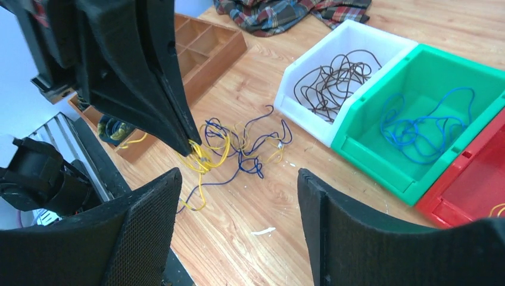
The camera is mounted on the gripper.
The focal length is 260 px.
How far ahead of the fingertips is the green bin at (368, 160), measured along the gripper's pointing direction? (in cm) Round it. About 11 cm
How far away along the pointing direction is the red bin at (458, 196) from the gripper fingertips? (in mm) About 65 mm
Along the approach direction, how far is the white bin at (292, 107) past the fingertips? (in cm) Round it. About 22 cm
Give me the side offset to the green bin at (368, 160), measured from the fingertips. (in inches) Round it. Right by 6 in
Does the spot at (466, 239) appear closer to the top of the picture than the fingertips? No
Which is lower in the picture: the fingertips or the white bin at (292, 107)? The fingertips
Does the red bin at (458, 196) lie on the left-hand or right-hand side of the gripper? Right
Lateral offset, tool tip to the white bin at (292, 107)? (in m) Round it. Right by 0.07 m
